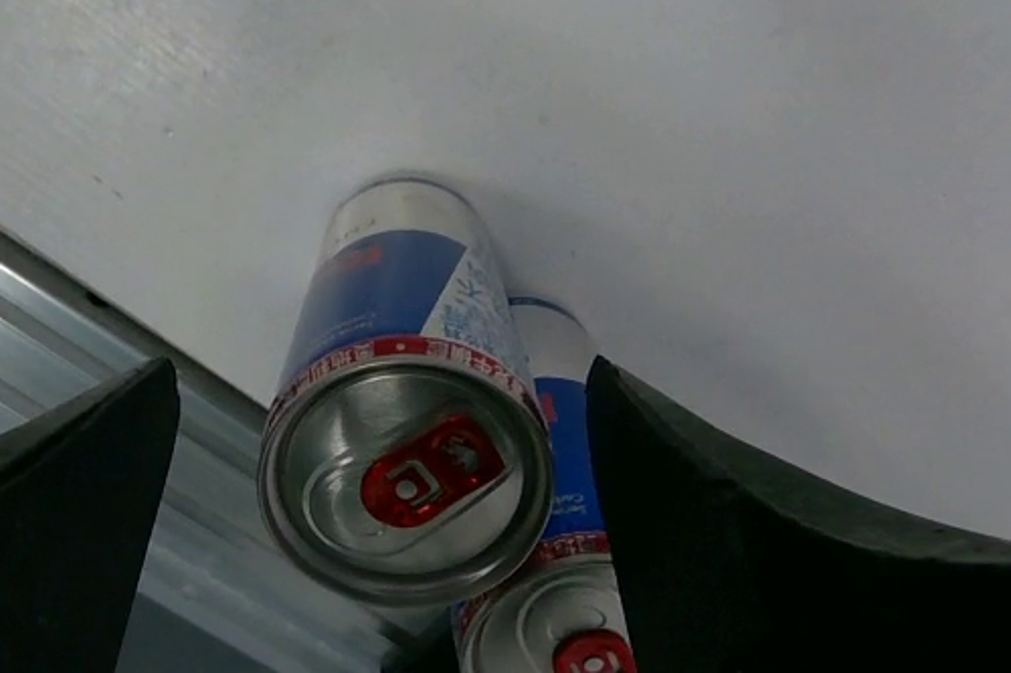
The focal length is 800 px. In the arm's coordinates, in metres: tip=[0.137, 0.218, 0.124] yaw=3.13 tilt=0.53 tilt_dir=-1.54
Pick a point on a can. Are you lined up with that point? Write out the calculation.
Can: at (405, 457)
Going straight down, the gripper lands at: (378, 379)
Error right in the picture ≈ 0.006 m
Error up in the picture ≈ -0.005 m
Picture right, in the arm's axes = (cos(yaw), sin(yaw)) = (cos(3.13), sin(3.13)) = (-1.000, 0.012)
Picture up, in the arm's axes = (-sin(yaw), cos(yaw)) = (-0.012, -1.000)
Move = error right × picture right + error up × picture up = 0.006 × (-1.000, 0.012) + (-0.005) × (-0.012, -1.000) = (-0.006, 0.005) m
New position = tip + move = (0.137, 0.218) + (-0.006, 0.005) = (0.131, 0.223) m
Distance to move = √((-0.006)² + 0.005²) = 0.008 m
Lined up (within 0.02 m)? 0.008 < 0.02, so yes
